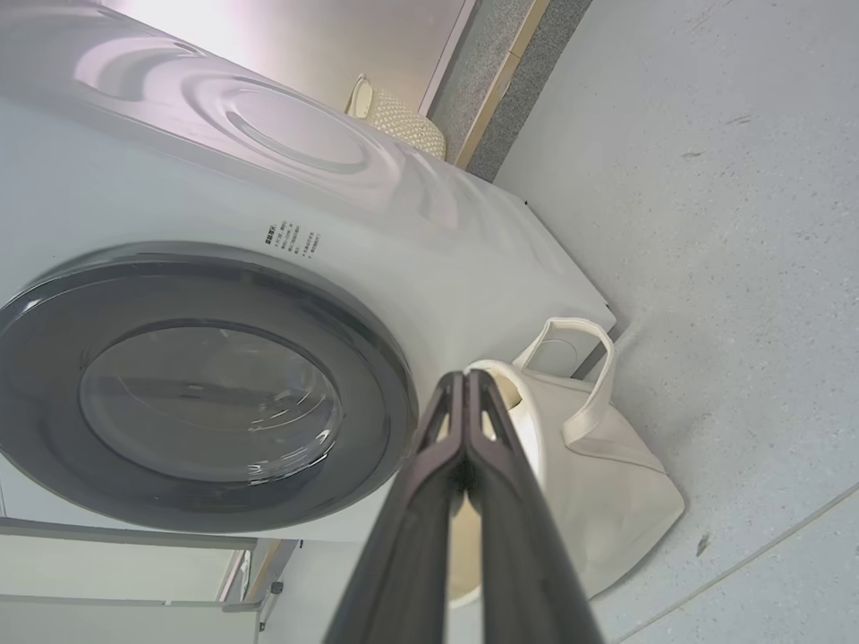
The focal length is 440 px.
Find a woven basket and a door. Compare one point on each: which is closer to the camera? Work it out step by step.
Woven basket: at (398, 116), depth ~ 107.0 cm
Door: at (199, 402), depth ~ 57.4 cm
Comparison: 57.4 < 107.0
Closer: door
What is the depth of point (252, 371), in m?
0.551
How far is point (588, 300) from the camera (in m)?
0.608
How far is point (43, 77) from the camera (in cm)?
35.4
